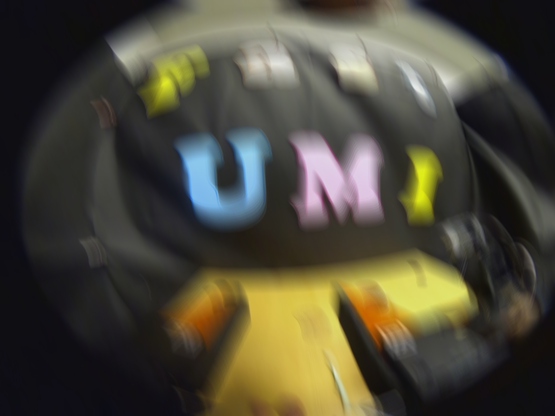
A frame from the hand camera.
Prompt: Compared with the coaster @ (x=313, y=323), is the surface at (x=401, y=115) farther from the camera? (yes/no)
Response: Yes.

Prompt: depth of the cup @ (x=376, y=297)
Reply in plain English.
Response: The distance from the camera to the cup @ (x=376, y=297) is 41 cm.

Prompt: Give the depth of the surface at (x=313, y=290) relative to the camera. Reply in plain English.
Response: The surface at (x=313, y=290) appears at a camera distance of 64 cm.

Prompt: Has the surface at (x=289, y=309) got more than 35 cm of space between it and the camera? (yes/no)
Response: Yes.

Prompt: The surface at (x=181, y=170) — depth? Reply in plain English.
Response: From where the picture was taken, the surface at (x=181, y=170) is about 62 cm away.

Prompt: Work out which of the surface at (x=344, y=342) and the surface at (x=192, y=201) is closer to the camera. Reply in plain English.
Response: Depth-wise, of the surface at (x=344, y=342) and the surface at (x=192, y=201), the nearer is the surface at (x=344, y=342).

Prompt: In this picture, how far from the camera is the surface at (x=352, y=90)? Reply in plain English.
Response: The camera is separated from the surface at (x=352, y=90) by 56 cm.

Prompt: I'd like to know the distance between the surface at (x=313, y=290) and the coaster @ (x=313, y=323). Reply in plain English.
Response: The 3D distance between the surface at (x=313, y=290) and the coaster @ (x=313, y=323) comes to 21 cm.

